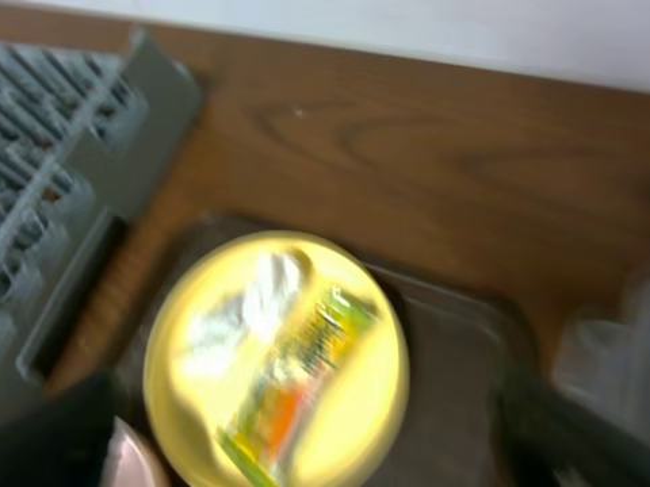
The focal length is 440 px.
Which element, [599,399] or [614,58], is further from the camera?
[614,58]

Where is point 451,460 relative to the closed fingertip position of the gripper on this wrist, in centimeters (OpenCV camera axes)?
(8.5, 10.1, 18.4)

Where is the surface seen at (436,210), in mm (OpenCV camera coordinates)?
(87, -26, 353)

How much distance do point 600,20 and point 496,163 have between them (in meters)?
0.119

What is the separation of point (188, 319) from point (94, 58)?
245 millimetres

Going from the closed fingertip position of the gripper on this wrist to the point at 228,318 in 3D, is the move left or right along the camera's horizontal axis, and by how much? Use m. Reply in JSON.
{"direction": "left", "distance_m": 0.069}

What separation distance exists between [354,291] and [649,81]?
0.284 m

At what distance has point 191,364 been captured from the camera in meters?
0.324

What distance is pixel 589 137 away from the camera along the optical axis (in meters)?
0.356

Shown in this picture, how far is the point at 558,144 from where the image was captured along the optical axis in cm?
35.8

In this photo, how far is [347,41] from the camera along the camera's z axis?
43.6 centimetres

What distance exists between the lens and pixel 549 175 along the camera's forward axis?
1.143 feet

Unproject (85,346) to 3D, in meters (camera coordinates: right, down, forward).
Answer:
(-0.200, 0.087, 0.355)

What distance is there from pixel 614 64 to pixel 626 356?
0.734ft

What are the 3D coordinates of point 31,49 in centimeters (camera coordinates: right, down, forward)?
(-28.1, -18.6, 39.9)

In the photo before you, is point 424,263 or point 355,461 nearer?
point 355,461

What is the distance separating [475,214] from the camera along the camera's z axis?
34.6 centimetres

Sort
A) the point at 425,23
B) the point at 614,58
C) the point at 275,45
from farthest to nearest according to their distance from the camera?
the point at 275,45, the point at 425,23, the point at 614,58

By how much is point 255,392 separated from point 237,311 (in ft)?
0.203

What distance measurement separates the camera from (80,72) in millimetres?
389

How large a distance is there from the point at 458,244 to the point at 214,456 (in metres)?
0.233

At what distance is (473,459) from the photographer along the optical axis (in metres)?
0.277

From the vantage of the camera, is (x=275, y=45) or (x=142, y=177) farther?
(x=275, y=45)

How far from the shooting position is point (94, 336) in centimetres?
35.8

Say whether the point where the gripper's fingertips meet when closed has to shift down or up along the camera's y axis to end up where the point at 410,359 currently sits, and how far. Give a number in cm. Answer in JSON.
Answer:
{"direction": "down", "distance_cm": 4.6}

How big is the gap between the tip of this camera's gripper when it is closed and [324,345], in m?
0.220

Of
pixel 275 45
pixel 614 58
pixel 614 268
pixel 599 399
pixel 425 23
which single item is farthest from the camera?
pixel 275 45
